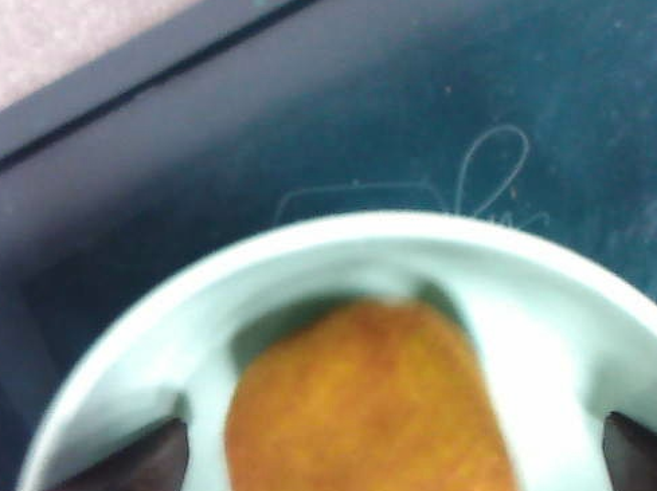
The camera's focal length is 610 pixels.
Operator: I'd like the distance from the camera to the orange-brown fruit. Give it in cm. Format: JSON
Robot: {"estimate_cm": 10.3}
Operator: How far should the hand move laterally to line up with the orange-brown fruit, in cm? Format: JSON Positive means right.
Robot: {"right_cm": -0.6}
